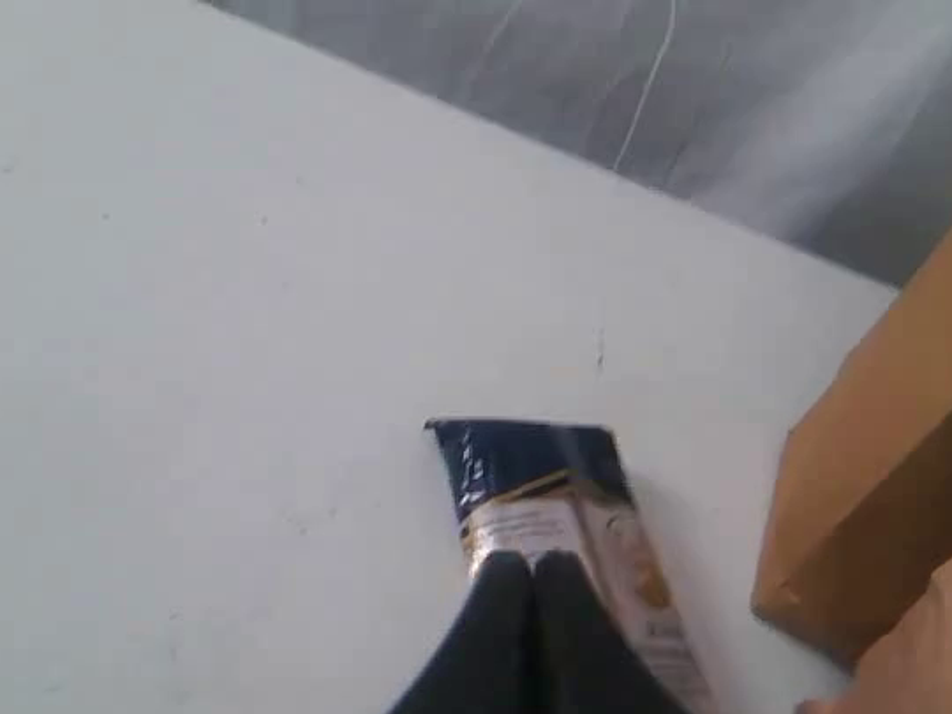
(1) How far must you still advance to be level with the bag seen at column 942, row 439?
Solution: 0.200m
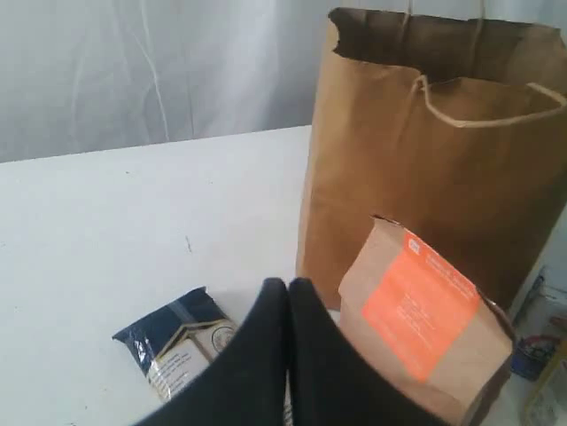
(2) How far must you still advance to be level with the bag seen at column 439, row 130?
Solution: 0.201m
